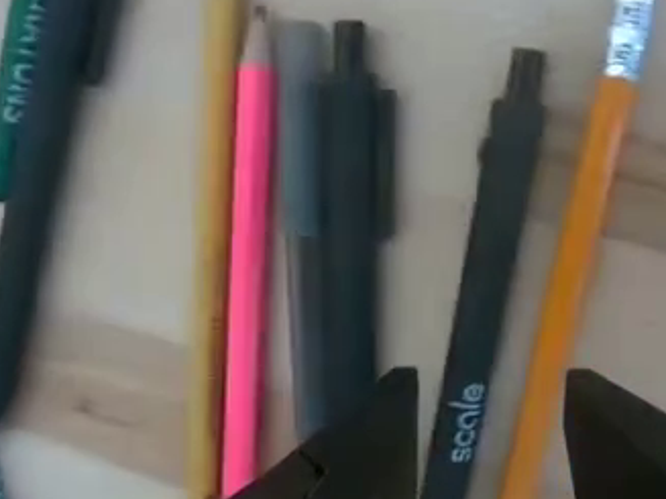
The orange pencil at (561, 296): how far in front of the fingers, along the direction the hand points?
2.6 centimeters
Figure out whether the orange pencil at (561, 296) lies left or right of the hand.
Right
